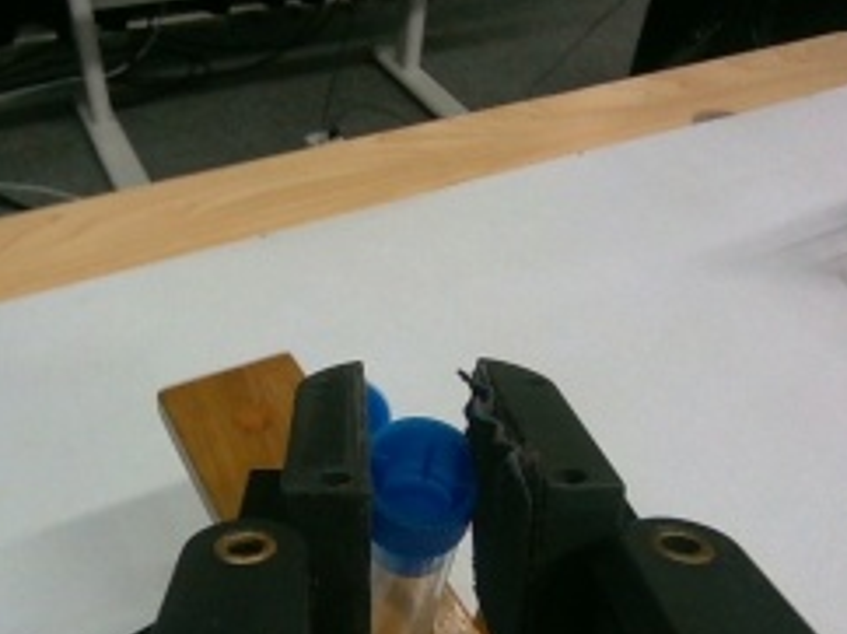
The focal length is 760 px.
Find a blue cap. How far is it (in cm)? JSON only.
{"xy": [421, 446], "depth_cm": 9.8}
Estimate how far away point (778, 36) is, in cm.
133.7
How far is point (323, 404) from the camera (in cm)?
9.4
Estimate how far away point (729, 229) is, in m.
0.396
